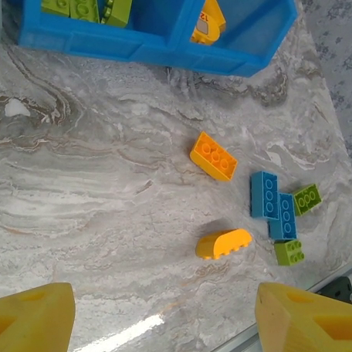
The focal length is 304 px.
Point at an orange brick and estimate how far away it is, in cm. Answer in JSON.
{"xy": [214, 155], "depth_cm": 37.6}
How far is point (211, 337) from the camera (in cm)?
34.3
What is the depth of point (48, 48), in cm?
28.0
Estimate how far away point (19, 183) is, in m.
0.268
